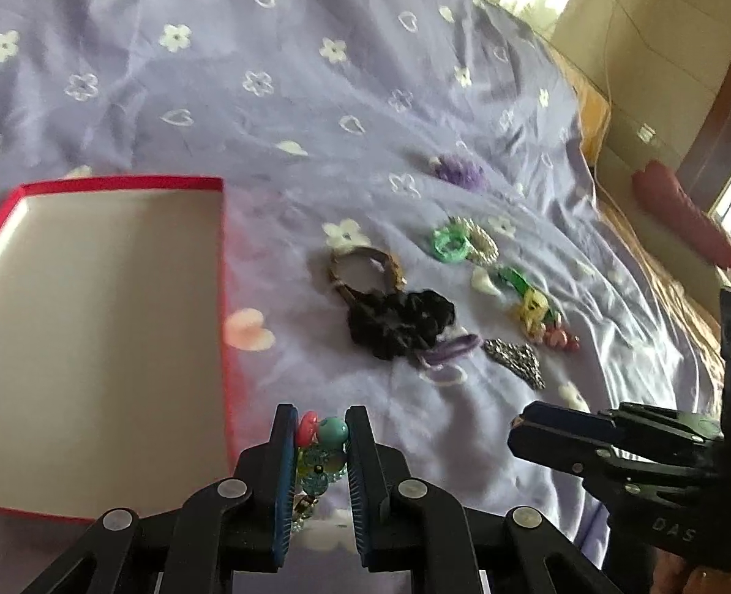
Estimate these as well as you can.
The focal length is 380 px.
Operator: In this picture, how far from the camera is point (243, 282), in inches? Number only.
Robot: 11
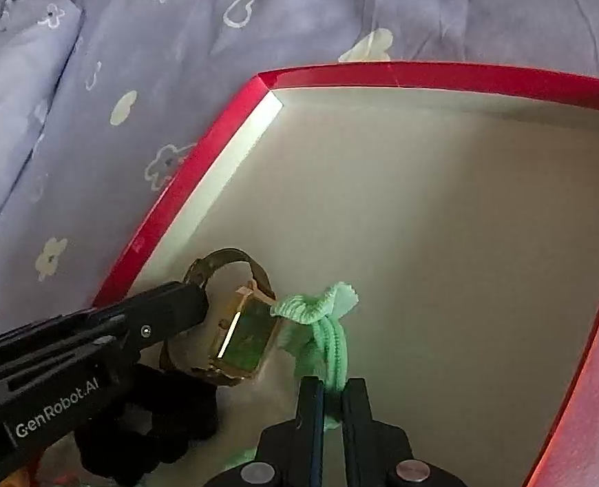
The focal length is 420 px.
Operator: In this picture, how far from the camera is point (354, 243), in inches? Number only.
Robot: 7
